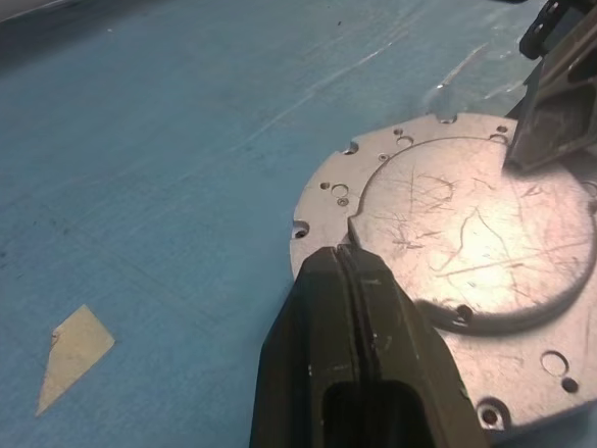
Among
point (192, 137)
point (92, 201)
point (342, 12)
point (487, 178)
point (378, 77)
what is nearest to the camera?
point (487, 178)

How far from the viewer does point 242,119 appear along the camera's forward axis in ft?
0.772

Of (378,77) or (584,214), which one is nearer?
(584,214)

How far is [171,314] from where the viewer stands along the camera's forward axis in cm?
14.4

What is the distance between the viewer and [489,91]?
23.2cm

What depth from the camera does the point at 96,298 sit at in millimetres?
154

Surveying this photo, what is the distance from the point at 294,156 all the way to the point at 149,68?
0.169 meters

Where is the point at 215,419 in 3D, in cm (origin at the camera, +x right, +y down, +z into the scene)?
(-2.5, 5.9, 11.9)

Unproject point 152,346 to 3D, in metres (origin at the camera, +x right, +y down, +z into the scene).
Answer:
(-0.050, 0.042, 0.137)

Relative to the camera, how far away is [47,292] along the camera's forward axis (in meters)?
0.158

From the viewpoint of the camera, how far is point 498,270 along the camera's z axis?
9.9 centimetres

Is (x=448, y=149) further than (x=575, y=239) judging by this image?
Yes

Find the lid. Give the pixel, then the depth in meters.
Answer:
(474, 231), 0.106 meters

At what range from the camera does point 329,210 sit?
12.3 cm

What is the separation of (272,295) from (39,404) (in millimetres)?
83

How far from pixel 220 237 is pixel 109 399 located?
7.2 centimetres

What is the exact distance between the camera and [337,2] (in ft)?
1.189

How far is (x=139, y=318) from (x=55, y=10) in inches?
17.01
